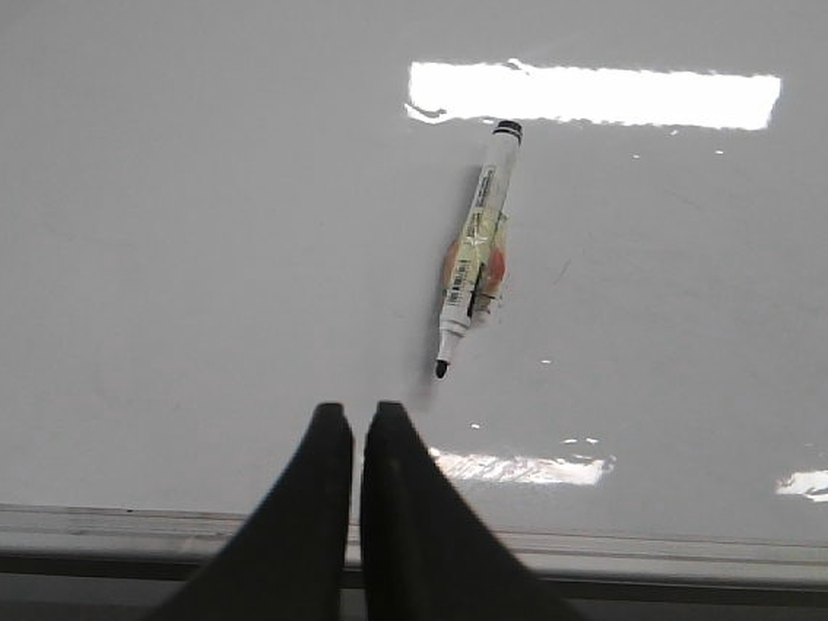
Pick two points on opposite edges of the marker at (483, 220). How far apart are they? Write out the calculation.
Actual span ≈ 13.3 cm
Endpoints: (437, 375), (513, 122)
Span in the image = sqrt((513 - 437)^2 + (375 - 122)^2) = 264 px
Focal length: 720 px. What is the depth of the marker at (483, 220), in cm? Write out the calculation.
Depth = focal length * actual span / span in the image = 720 * 13.3 / 264 = 36.3 cm
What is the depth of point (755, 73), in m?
0.42
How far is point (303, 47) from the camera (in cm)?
41.0
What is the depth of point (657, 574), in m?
0.32
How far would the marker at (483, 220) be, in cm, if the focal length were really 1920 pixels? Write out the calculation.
Depth = focal length * actual span / span in the image = 1920 * 13.3 / 264 = 96.7 cm
